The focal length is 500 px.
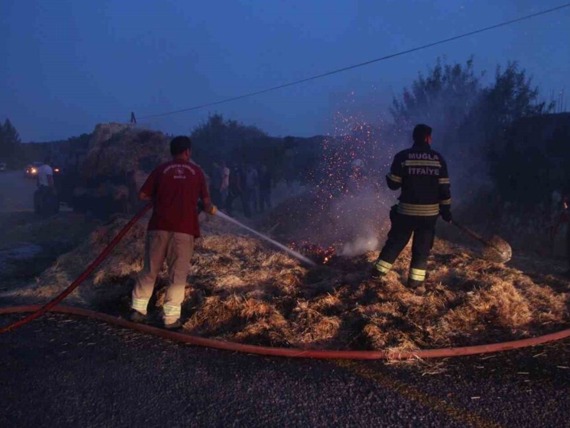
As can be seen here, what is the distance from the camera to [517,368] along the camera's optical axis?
3.94 meters

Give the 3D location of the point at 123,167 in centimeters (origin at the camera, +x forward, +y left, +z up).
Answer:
(1342, 427, 123)

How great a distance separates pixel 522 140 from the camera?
1061 centimetres

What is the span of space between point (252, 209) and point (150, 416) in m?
15.1

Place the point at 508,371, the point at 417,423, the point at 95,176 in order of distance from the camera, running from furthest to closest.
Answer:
the point at 95,176, the point at 508,371, the point at 417,423

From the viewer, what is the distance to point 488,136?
460 inches

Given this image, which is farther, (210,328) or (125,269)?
(125,269)

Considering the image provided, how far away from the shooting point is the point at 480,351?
13.8ft

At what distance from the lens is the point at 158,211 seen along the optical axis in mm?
4890

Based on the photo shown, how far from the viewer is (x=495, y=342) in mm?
4473

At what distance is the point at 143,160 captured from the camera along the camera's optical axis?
44.3 ft

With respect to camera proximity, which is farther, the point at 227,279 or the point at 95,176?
the point at 95,176

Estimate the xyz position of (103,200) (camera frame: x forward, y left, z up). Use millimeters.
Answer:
(13975, 4999, 372)

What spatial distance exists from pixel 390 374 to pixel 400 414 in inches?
23.6

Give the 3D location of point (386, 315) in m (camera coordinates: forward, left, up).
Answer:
(4.74, -0.96, -0.97)

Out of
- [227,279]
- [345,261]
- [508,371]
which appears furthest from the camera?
[345,261]

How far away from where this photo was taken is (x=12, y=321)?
5040mm

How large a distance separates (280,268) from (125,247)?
7.64ft

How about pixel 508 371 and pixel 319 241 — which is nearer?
pixel 508 371

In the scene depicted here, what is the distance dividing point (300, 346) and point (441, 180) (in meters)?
2.48

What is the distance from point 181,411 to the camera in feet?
10.8

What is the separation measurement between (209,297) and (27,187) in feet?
93.3

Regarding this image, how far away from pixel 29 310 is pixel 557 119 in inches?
418
